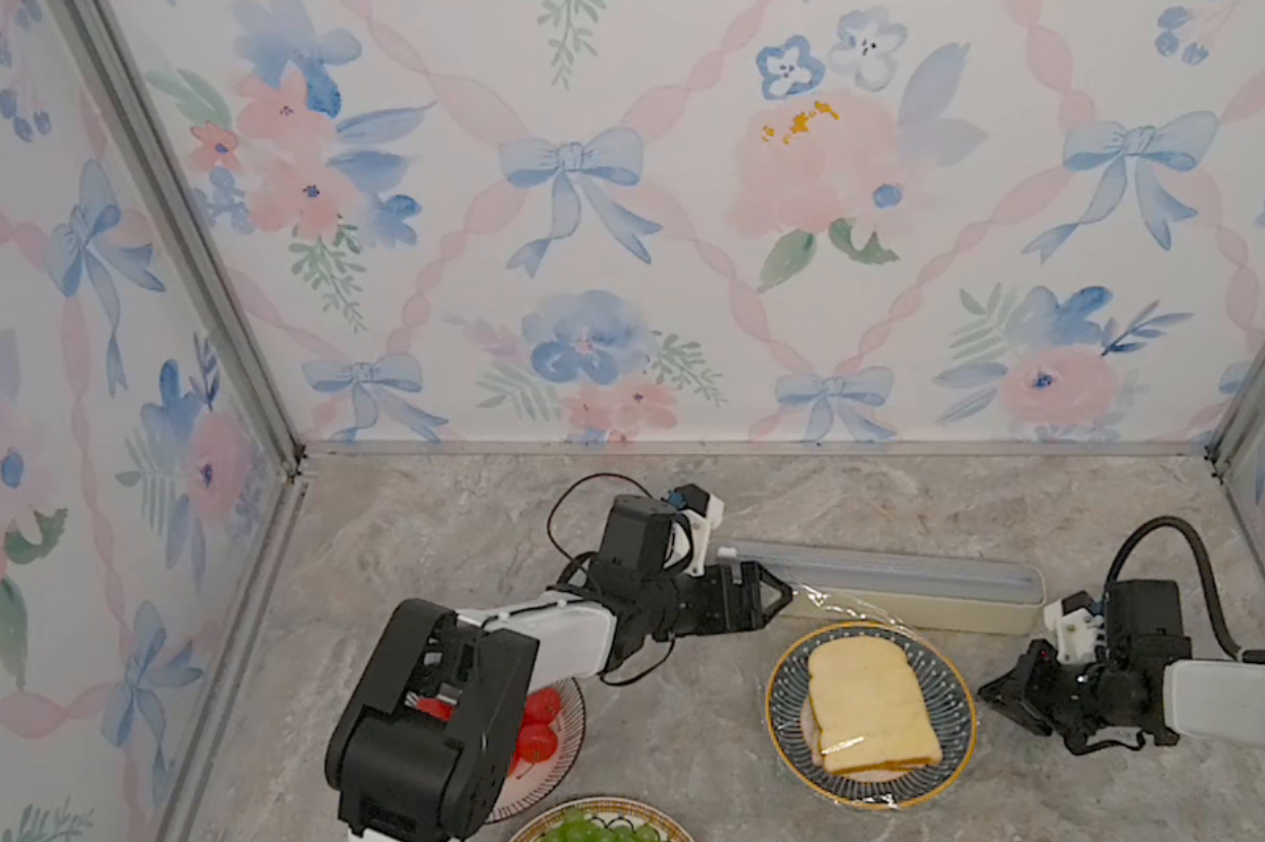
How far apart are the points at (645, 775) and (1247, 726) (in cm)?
52.9
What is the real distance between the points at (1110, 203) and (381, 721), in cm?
88.5
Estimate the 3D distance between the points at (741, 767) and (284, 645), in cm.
50.9
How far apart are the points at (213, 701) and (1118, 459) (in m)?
1.100
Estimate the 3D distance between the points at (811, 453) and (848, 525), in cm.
12.8
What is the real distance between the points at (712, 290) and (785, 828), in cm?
58.3
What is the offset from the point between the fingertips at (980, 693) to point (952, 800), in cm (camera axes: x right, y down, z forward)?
-4.6, 9.2, -6.9
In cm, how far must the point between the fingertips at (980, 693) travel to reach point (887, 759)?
14.9
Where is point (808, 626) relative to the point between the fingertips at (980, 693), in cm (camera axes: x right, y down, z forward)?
-17.4, -6.7, 2.2
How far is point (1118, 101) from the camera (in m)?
0.939
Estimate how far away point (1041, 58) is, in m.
0.904
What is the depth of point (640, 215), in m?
1.029
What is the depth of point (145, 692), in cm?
96.6
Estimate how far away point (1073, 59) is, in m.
0.908
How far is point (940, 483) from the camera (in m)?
1.211
